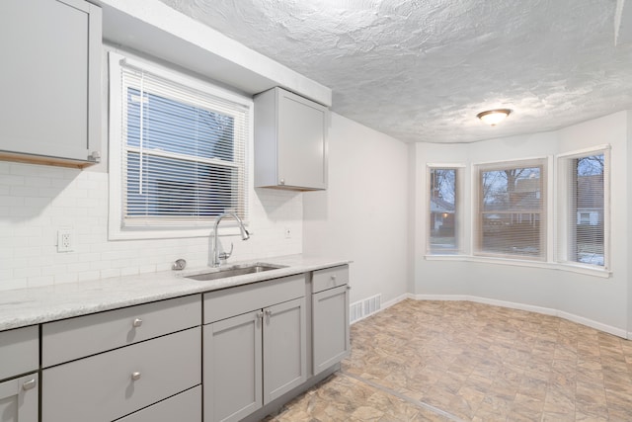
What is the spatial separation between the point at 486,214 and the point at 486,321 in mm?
1681

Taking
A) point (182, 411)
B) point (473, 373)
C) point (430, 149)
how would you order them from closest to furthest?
point (182, 411)
point (473, 373)
point (430, 149)

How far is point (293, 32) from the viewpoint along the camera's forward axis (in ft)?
6.93

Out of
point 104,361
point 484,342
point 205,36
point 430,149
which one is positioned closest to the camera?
point 104,361

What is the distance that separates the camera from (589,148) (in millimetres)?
3914

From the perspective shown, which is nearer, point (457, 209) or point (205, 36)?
point (205, 36)

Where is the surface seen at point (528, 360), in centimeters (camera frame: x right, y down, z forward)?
(197, 138, 297)

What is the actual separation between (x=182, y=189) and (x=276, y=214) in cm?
90

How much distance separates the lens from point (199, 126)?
2.45m

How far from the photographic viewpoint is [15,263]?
1620mm

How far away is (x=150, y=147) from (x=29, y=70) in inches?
29.9

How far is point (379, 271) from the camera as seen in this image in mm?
4488

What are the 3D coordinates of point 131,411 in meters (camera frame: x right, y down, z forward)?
(-0.85, 0.92, 1.48)

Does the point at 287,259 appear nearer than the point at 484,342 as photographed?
Yes

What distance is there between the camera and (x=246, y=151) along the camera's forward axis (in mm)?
2744

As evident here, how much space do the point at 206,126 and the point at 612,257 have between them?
15.0 ft

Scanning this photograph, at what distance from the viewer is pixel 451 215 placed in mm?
5188

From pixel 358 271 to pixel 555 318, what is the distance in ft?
8.74

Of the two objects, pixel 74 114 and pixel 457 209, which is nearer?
pixel 74 114

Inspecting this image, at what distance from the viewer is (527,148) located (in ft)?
15.0

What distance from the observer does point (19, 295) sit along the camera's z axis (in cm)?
150

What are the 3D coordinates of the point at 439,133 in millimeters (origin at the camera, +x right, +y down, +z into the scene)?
(1762, -1095, 4570)

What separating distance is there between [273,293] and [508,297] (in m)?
4.09
